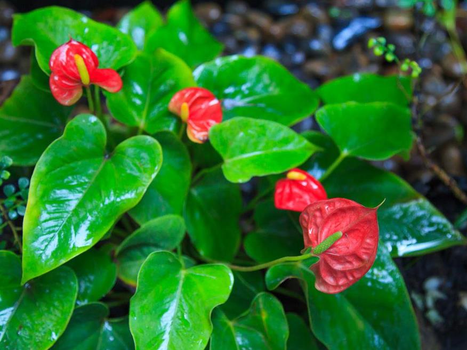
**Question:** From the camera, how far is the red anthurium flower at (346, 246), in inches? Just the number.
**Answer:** 24.5

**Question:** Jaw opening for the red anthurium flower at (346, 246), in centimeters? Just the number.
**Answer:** 7.3

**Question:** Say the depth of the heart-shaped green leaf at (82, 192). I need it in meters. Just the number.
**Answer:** 0.693

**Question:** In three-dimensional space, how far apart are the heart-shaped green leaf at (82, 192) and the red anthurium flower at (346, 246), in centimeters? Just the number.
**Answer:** 24.1

